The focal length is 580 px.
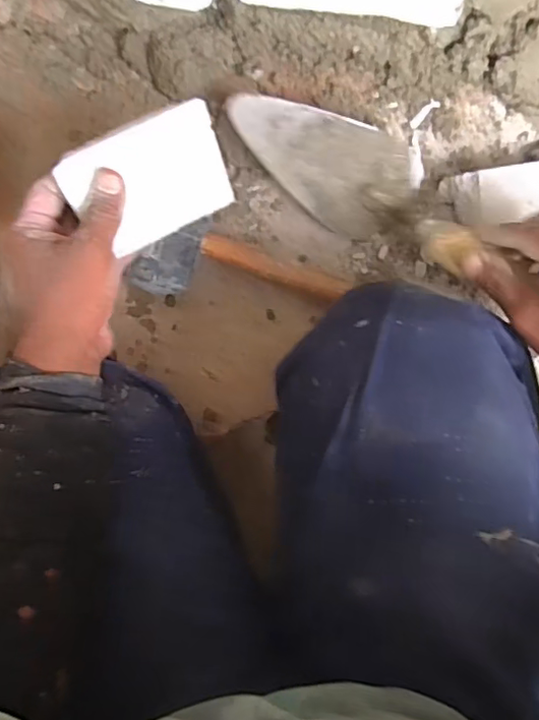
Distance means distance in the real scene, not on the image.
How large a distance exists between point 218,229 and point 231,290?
0.057 meters

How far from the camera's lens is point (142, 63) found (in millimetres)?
523

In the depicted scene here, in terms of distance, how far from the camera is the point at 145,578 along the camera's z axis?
38.9 cm

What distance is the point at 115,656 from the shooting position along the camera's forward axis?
1.200 ft

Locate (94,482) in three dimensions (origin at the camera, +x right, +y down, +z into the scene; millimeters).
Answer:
(-113, 79, 372)

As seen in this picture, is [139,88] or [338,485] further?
[139,88]

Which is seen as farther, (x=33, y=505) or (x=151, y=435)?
(x=151, y=435)

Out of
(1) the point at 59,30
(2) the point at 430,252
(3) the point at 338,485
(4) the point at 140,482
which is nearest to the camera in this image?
(3) the point at 338,485

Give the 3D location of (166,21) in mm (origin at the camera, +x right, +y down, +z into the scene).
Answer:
(-89, -292, 502)

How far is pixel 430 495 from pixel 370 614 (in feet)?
0.291

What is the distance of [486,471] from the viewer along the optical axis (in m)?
0.353

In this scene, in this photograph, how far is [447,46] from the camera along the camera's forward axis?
48.5 centimetres

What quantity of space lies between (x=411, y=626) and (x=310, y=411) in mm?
149

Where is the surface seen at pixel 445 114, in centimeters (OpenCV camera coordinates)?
(15.7, -21.8, 51.6)

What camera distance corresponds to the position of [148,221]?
412 mm

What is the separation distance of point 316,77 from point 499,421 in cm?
34.7

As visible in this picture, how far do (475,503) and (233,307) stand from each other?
0.941 ft

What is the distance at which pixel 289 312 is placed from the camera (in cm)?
53.7

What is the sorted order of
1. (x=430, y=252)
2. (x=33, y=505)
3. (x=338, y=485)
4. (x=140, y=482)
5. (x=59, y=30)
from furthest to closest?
(x=59, y=30)
(x=430, y=252)
(x=140, y=482)
(x=338, y=485)
(x=33, y=505)

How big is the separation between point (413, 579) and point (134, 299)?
1.143ft

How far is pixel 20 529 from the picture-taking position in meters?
0.328

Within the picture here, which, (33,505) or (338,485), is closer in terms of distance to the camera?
(33,505)

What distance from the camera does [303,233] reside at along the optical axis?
53.9 centimetres
